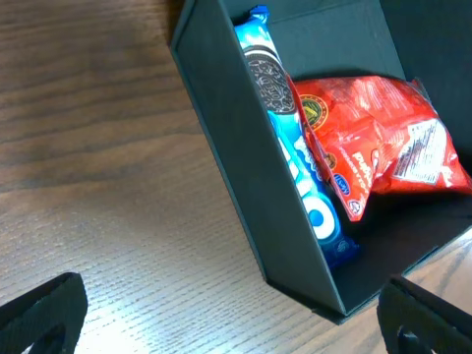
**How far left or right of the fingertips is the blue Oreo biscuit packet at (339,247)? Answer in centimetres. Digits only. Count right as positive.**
7.2

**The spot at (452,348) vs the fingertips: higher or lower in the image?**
lower

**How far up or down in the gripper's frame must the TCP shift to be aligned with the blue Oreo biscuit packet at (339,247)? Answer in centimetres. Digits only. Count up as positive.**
-5.9

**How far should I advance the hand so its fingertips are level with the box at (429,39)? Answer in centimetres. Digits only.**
21.2

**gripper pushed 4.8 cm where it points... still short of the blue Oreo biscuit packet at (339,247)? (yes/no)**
yes

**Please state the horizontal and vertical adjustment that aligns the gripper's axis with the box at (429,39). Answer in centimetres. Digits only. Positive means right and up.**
[16.3, 6.0]

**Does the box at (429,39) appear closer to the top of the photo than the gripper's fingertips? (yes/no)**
yes

